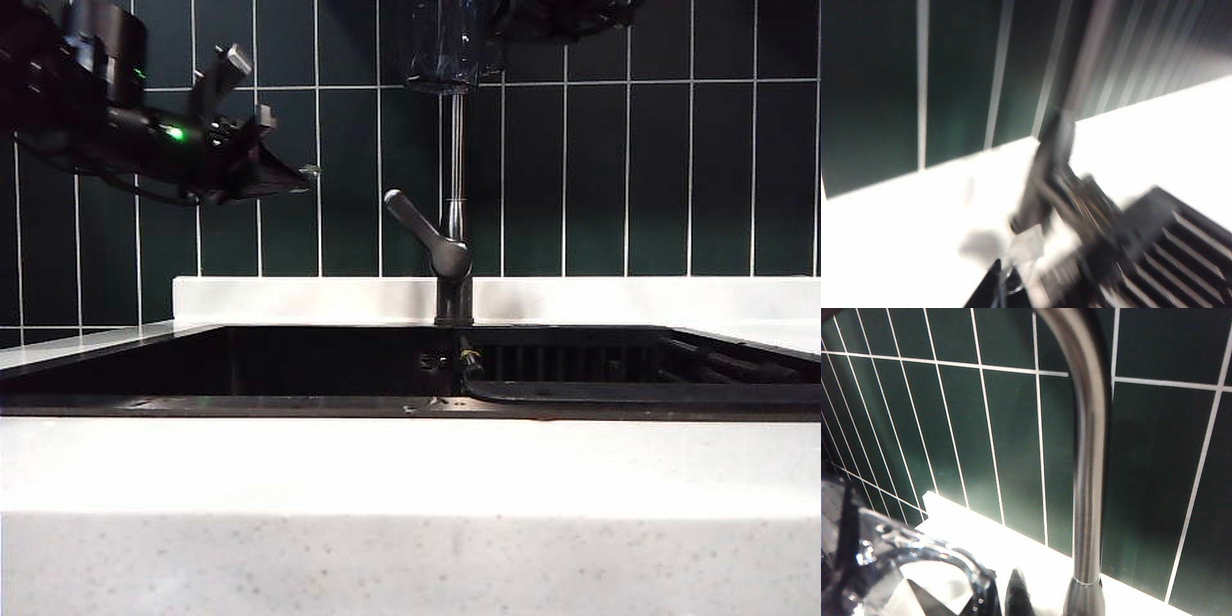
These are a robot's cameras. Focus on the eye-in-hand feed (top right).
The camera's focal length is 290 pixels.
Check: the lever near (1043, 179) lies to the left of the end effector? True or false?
false
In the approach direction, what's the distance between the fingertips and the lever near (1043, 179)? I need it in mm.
160 mm
